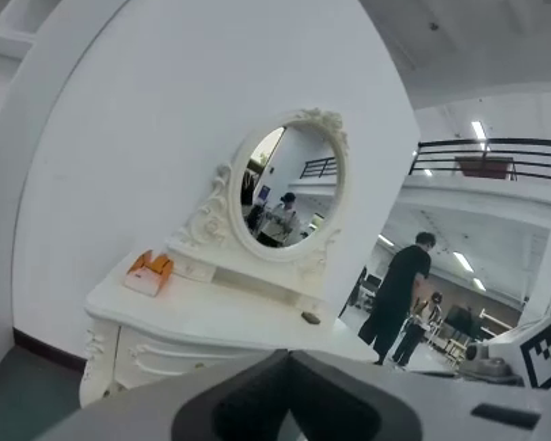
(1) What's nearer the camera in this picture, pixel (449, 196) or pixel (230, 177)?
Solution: pixel (230, 177)
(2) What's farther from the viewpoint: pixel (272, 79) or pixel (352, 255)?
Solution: pixel (352, 255)
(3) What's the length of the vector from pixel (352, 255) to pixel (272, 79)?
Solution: 95 centimeters
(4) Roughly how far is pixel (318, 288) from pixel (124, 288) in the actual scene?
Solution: 84 centimeters
